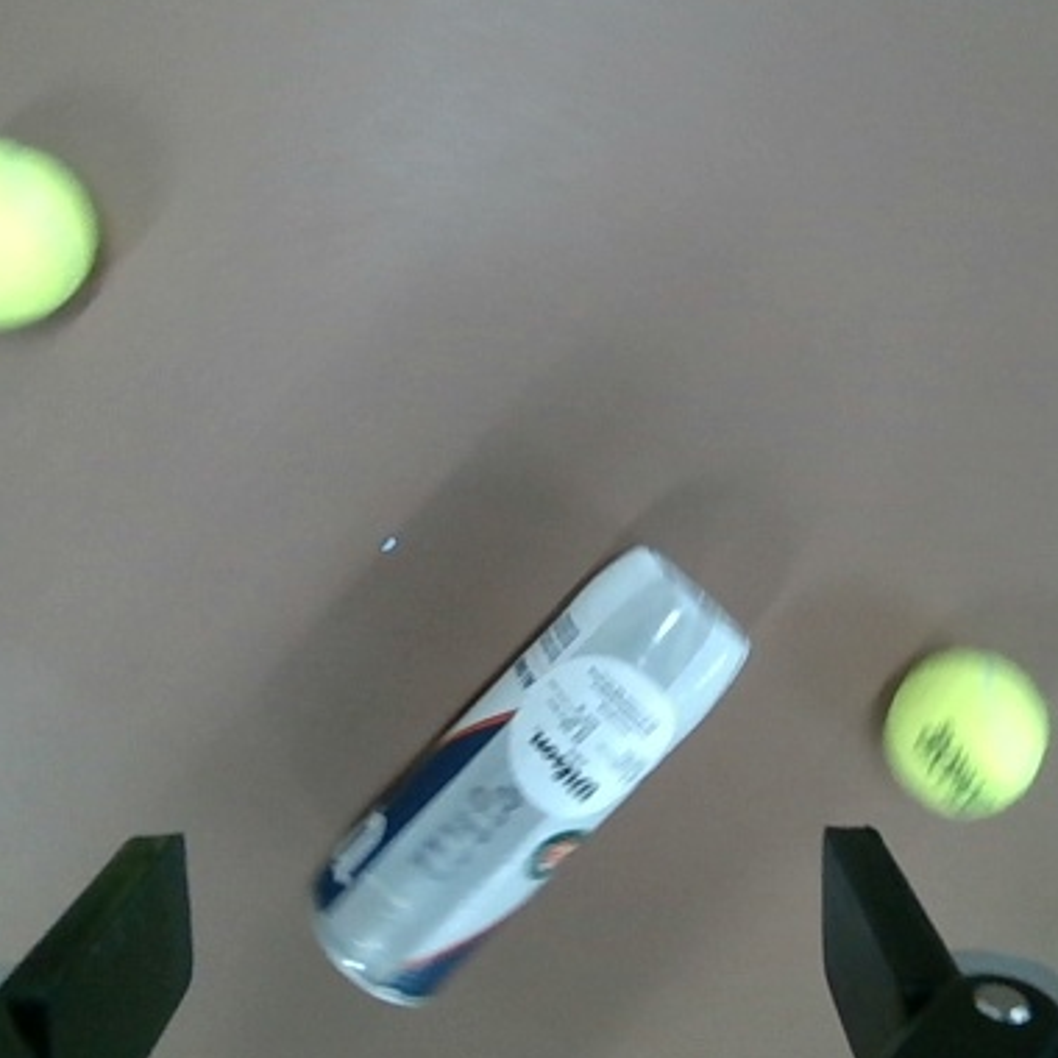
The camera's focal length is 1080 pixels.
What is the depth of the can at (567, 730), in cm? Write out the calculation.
Physical size ~ 21.6 cm
Endpoints: (339, 969), (702, 591)
Size in pixels = sqrt((702 - 339)**2 + (969 - 591)**2) = 524 px
Distance from the camera = focal length * physical size / size in pixels = 1080 * 21.6 / 524 = 44.5 cm
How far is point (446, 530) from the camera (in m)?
0.485
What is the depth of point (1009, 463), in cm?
50.5
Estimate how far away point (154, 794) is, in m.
0.495
